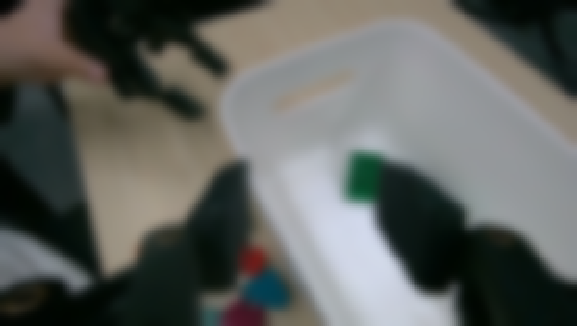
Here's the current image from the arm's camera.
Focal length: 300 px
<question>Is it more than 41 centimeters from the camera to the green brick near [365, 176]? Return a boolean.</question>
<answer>False</answer>
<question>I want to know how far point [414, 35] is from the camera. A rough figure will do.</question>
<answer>24 centimeters.</answer>
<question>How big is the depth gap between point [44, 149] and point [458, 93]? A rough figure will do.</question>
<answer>83 centimeters.</answer>
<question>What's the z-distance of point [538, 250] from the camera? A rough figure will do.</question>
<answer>22 centimeters.</answer>
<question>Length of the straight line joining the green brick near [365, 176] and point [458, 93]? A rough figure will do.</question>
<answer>11 centimeters.</answer>
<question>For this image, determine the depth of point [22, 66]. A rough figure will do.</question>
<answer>25 centimeters.</answer>
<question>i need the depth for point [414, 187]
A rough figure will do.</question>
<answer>8 centimeters.</answer>
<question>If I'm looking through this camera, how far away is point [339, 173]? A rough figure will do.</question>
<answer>33 centimeters.</answer>
